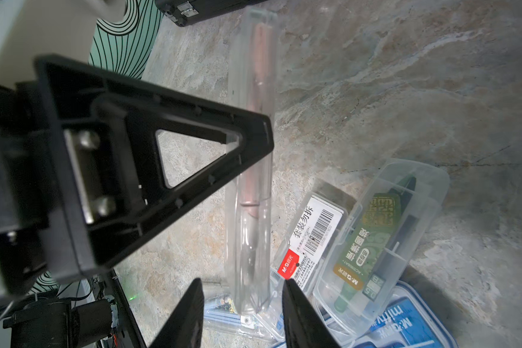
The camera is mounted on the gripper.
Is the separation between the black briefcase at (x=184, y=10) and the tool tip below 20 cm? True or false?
False

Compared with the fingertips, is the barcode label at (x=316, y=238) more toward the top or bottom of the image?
Top

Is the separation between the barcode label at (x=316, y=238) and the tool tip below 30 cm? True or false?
True

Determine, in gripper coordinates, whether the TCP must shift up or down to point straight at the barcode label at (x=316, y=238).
Down

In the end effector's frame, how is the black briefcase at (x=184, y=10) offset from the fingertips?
Left by 9.4 cm, then up by 16.9 cm, then forward by 36.0 cm

